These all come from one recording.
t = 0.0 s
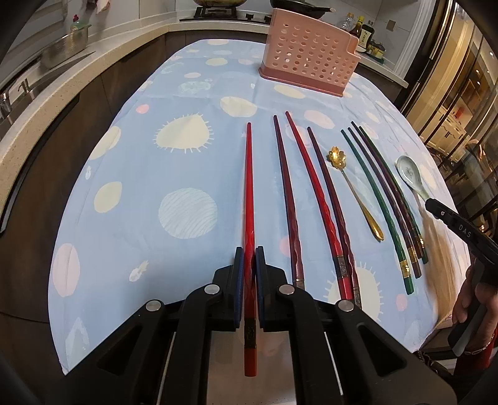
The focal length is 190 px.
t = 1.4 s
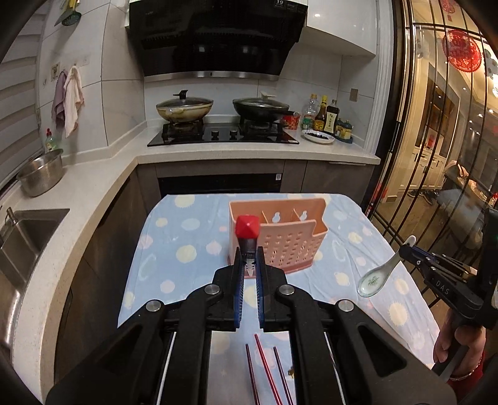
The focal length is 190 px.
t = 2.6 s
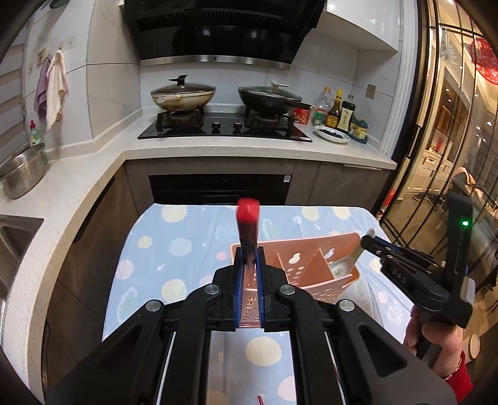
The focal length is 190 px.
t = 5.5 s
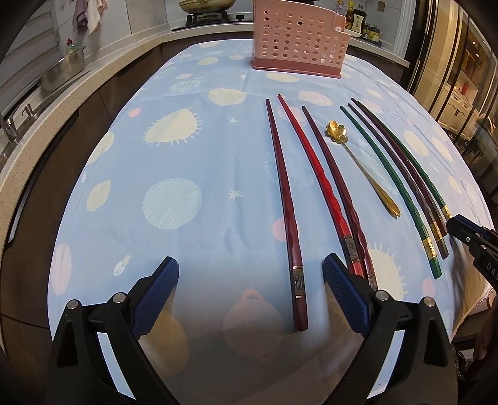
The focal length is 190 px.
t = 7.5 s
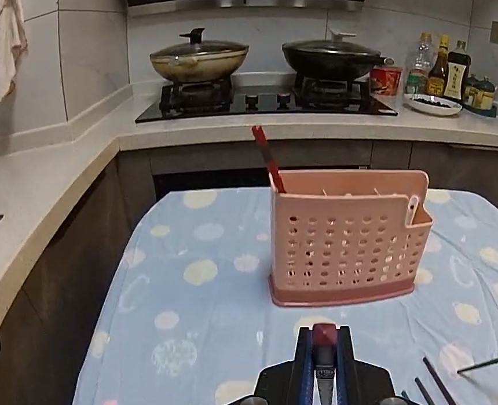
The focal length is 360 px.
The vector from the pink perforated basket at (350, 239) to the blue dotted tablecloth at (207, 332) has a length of 7 inches.
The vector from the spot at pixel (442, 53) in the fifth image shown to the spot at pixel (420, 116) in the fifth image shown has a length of 16 inches.
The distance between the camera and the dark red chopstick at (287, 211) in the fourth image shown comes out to 5 inches.
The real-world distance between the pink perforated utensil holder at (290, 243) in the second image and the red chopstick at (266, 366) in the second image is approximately 9 inches.
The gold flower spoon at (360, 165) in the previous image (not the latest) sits 6 inches from the camera.
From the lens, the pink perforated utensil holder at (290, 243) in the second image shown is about 13 inches away.
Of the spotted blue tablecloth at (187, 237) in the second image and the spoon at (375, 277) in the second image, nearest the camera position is the spoon.
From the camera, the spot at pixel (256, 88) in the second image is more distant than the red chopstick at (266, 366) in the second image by 37 inches.
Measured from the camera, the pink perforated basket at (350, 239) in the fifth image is 14 inches away.
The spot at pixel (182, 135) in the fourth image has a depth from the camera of 7 inches.
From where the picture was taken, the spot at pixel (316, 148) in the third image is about 30 inches away.
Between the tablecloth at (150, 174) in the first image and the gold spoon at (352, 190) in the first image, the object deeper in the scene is the gold spoon.
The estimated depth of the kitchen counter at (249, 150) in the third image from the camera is 27 inches.
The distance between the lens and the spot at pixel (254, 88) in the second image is 46 inches.
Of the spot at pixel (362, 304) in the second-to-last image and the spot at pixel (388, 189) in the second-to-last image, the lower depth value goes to the spot at pixel (362, 304) in the second-to-last image.
